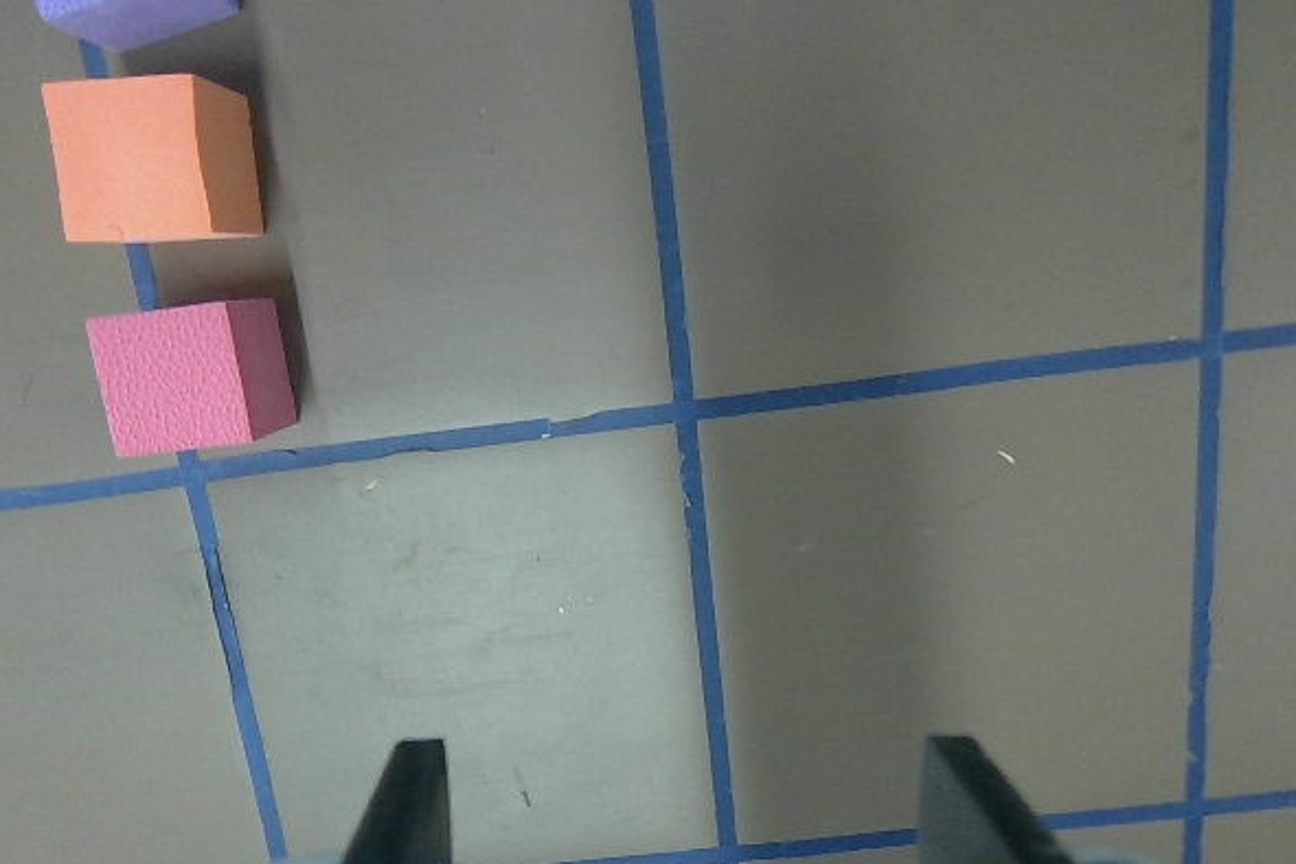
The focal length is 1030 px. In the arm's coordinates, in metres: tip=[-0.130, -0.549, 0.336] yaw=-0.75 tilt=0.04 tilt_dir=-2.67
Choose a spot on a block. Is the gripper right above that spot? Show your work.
Block: pixel (152, 152)
Going straight down, the gripper lands at: (661, 436)
Offset right in the image ≈ -0.198 m
Offset up in the image ≈ 0.126 m
Image right, in the arm's axes = (cos(yaw), sin(yaw)) = (cos(-0.75), sin(-0.75)) = (0.732, -0.682)
Image up, in the arm's axes = (-sin(yaw), cos(yaw)) = (0.682, 0.732)
Move = offset right * image right + offset up * image up = -0.198 * (0.732, -0.682) + 0.126 * (0.682, 0.732) = (-0.059, 0.227) m
Target = tip + move = (-0.130, -0.549) + (-0.059, 0.227) = (-0.189, -0.322) m
Distance to move = sqrt((-0.059)^2 + 0.227^2) = 0.235 m
Lined up (within 0.02 m)? 0.235 >= 0.02, so no
